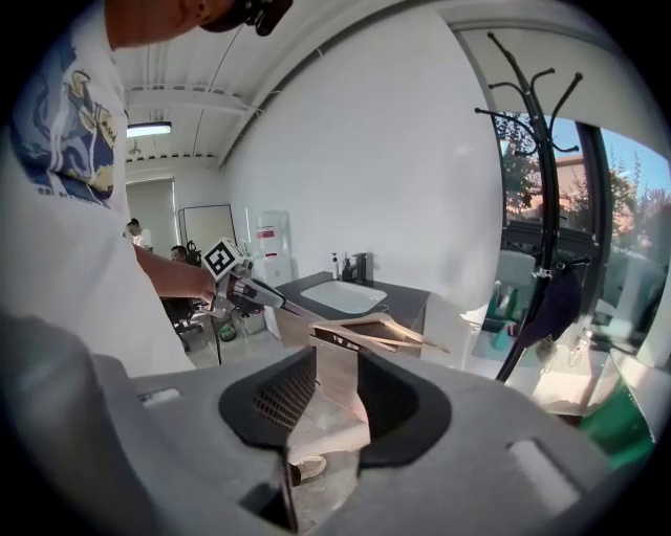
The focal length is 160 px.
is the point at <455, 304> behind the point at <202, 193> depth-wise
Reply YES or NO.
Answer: NO.
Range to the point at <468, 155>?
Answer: Around 47.7 cm.
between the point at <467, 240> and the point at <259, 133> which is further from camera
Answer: The point at <259, 133>.
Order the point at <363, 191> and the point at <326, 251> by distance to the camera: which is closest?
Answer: The point at <363, 191>.
